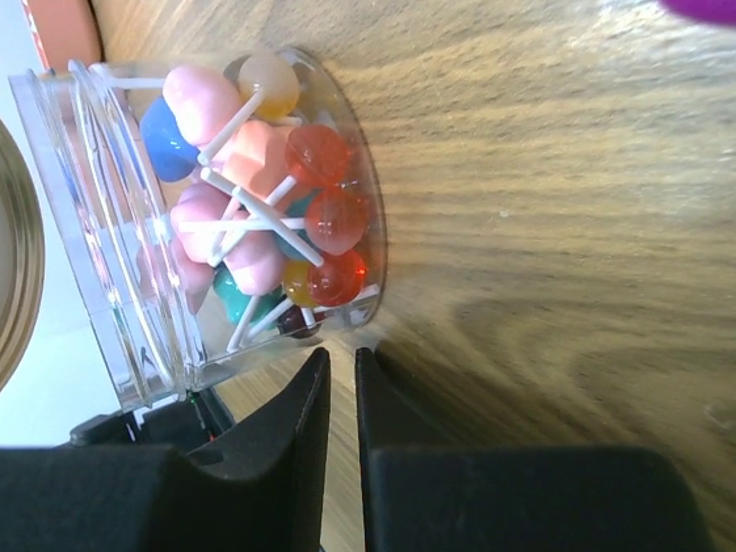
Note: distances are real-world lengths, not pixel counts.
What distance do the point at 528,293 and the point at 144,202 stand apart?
7.4cm

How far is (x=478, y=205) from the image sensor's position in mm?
90

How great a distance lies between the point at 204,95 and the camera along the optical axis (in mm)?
113

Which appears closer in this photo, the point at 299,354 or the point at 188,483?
the point at 188,483

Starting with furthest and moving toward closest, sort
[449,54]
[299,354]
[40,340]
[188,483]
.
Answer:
1. [40,340]
2. [299,354]
3. [449,54]
4. [188,483]

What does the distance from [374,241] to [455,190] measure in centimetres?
3.2

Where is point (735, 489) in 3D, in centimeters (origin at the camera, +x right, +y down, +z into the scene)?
(4.6, 2.7, 6.4)

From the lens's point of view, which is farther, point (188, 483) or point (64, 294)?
point (64, 294)

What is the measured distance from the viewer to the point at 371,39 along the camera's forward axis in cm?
10.3

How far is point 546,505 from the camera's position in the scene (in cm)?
3.2

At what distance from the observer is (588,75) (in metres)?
0.07

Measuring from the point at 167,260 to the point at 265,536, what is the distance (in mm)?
62

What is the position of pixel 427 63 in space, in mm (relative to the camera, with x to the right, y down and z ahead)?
(10, -37, 91)

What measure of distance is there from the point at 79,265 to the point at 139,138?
0.092ft

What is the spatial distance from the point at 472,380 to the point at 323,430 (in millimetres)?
44

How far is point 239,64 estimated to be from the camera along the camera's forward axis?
0.412ft

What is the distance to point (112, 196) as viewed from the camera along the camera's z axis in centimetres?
9.7

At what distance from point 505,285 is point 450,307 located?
0.02m

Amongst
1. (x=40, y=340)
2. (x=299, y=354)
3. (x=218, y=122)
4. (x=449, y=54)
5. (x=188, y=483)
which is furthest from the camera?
(x=40, y=340)

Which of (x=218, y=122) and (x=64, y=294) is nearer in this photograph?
(x=218, y=122)

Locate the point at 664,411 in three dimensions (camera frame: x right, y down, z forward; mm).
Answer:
(40, 18, 70)

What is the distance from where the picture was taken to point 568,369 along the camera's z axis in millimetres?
83

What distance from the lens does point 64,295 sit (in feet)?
2.28
